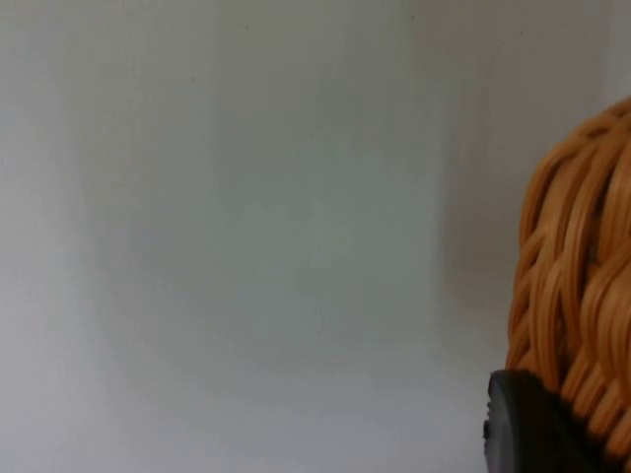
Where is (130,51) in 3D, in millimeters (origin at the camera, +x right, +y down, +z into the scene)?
(-57, -59, 183)

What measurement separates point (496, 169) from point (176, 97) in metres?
0.13

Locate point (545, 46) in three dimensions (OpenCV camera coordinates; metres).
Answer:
(0.088, -0.078, 0.237)

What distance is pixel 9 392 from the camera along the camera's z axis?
20.3 centimetres

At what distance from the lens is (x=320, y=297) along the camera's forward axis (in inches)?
9.27

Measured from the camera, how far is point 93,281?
201 mm

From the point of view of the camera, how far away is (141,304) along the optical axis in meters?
0.21

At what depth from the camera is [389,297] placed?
248 mm

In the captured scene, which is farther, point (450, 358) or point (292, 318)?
point (450, 358)

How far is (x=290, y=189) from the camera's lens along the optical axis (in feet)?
0.71

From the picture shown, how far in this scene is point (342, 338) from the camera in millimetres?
245

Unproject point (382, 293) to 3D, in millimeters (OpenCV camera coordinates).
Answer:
(25, 19, 245)

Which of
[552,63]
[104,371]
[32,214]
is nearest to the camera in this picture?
[32,214]

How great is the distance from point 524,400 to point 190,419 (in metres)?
0.14

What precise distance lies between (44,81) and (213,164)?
55mm

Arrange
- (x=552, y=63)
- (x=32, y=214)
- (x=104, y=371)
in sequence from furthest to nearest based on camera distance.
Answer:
(x=552, y=63)
(x=104, y=371)
(x=32, y=214)

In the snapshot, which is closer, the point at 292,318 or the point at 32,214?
the point at 32,214

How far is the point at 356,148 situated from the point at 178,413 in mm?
119

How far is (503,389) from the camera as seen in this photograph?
0.428ft

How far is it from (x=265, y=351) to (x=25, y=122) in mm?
115

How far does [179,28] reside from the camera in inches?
7.33

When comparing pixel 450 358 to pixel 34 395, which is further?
pixel 450 358

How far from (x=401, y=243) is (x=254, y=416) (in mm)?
90
